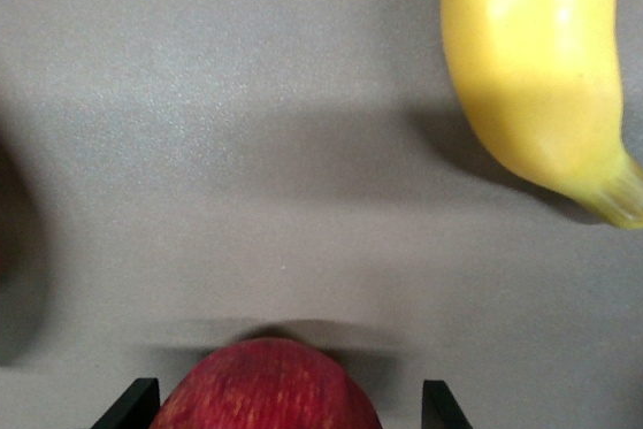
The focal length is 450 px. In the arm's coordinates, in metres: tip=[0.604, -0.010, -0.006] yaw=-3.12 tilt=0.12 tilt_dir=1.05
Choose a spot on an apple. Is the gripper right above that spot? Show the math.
Apple: at (267, 426)
Going straight down, the gripper lands at: (290, 404)
Offset right in the picture ≈ 0.002 m
Offset up in the picture ≈ 0.026 m, after correcting for the viewing angle (in raw pixels, the point is below the landing spot)
Picture right, in the arm's axes = (cos(yaw), sin(yaw)) = (cos(-3.12), sin(-3.12)) = (-1.000, -0.022)
Picture up, in the arm's axes = (-sin(yaw), cos(yaw)) = (0.022, -1.000)
Move = offset right × picture right + offset up × picture up = 0.002 × (-1.000, -0.022) + 0.026 × (0.022, -1.000) = (-0.001, -0.026) m
New position = tip + move = (0.604, -0.010) + (-0.001, -0.026) = (0.603, -0.036) m
Length of the move = √((-0.001)² + (-0.026)²) = 0.026 m
Lined up (within 0.02 m)? 0.026 ≥ 0.02, so no
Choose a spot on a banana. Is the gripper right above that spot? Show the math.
Banana: at (528, 32)
Going straight down, the gripper lands at: (290, 404)
Offset right in the picture ≈ 0.064 m
Offset up in the picture ≈ 0.119 m
Picture right, in the arm's axes = (cos(yaw), sin(yaw)) = (cos(-3.12), sin(-3.12)) = (-1.000, -0.022)
Picture up, in the arm's axes = (-sin(yaw), cos(yaw)) = (0.022, -1.000)
Move = offset right × picture right + offset up × picture up = 0.064 × (-1.000, -0.022) + 0.119 × (0.022, -1.000) = (-0.061, -0.120) m
New position = tip + move = (0.604, -0.010) + (-0.061, -0.120) = (0.543, -0.130) m
Length of the move = √((-0.061)² + (-0.120)²) = 0.135 m
Lined up (within 0.02 m)? 0.135 ≥ 0.02, so no
